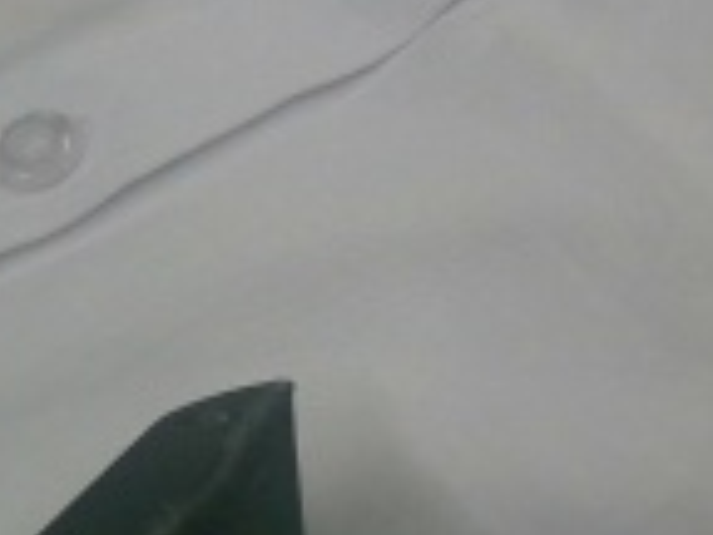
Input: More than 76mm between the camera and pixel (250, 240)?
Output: yep
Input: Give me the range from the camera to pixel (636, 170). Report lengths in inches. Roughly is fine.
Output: That's 5in.
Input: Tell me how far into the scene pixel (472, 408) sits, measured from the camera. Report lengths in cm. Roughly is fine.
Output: It's roughly 12cm from the lens.
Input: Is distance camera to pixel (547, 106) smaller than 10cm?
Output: nope
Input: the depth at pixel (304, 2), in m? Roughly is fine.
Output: The depth is 0.16m.
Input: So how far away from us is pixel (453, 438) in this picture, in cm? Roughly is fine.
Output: Close to 12cm.
